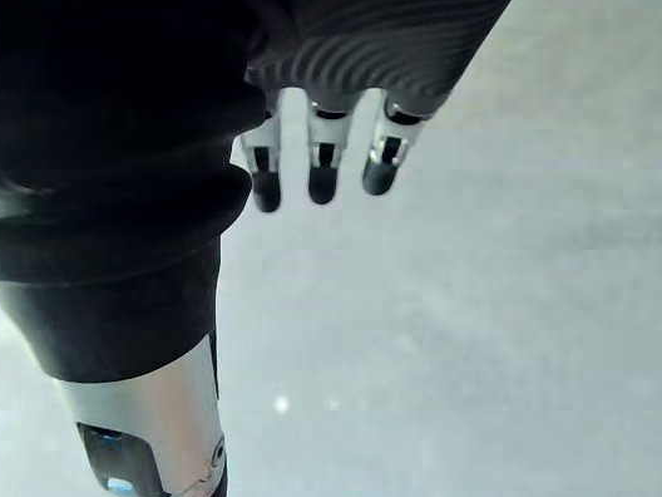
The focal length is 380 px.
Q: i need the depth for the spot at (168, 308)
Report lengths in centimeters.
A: Its depth is about 6.4 centimeters.
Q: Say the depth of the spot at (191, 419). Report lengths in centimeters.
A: The spot at (191, 419) sits about 8.6 centimeters away.
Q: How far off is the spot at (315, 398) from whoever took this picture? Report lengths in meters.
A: It's about 0.304 meters away.
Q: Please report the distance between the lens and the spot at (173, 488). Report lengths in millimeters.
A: It's 93 millimeters away.
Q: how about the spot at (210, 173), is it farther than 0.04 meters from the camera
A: Yes
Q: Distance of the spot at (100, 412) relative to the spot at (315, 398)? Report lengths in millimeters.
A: 253 millimeters or so.
